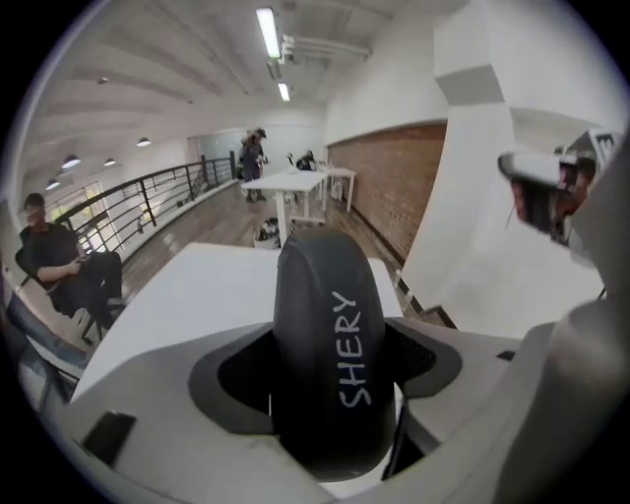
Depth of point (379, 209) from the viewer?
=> Around 1.73 m
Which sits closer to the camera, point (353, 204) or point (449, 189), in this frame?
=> Point (449, 189)
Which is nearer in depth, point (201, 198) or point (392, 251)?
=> Point (392, 251)
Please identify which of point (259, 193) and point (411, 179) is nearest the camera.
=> Point (411, 179)
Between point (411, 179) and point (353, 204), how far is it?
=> Around 1.29 m
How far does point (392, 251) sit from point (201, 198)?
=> Around 3.45 m
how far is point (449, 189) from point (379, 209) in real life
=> Around 1.04 m
